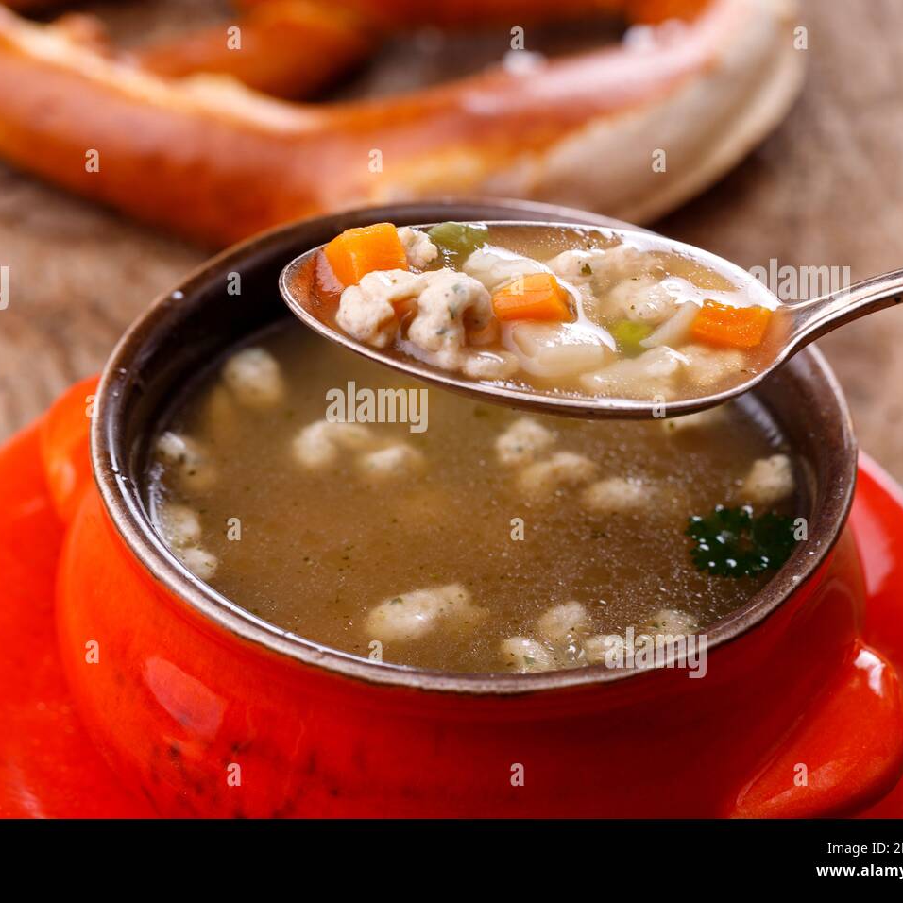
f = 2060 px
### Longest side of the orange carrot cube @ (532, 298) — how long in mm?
12

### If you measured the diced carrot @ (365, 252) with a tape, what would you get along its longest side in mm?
12

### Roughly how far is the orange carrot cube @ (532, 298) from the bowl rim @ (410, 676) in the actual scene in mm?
71

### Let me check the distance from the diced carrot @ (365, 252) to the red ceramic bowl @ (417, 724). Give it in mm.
81

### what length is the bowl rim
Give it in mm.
114

